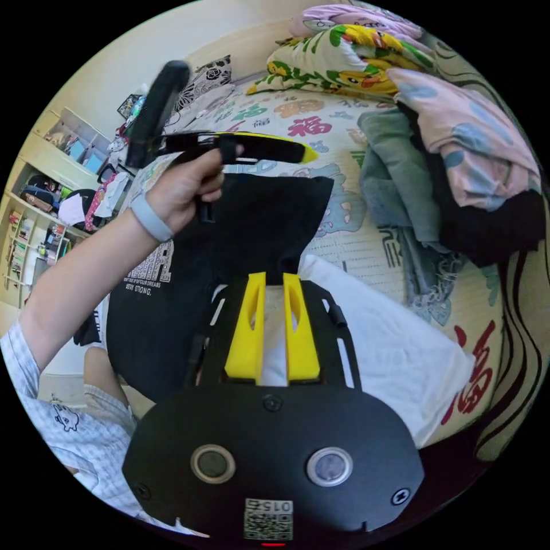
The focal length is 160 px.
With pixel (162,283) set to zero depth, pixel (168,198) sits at -18.2cm.
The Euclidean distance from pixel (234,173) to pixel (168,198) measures 23.9cm.
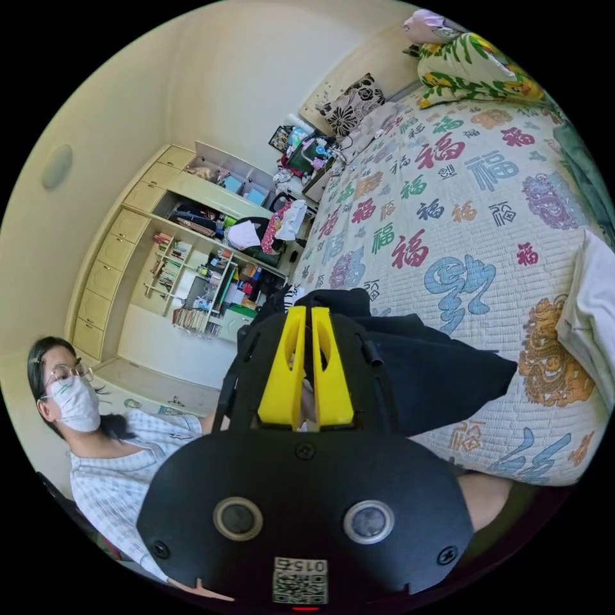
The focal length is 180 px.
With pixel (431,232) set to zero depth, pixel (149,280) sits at 165.8cm.
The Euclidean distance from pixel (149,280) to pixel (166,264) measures 35.2cm.
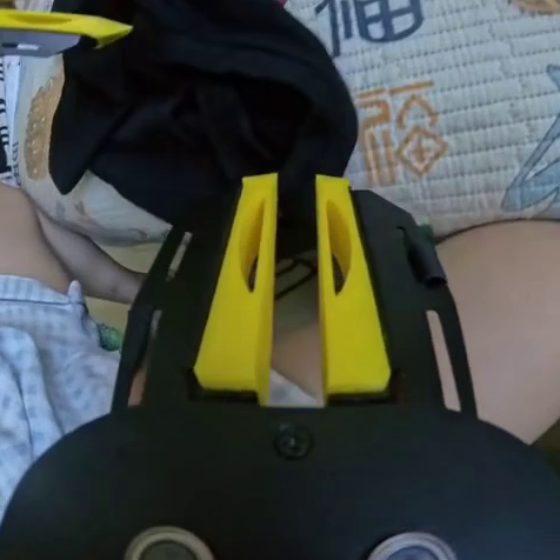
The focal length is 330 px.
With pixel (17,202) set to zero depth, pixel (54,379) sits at -18.0cm.
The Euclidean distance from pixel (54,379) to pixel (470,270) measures 32.6cm.
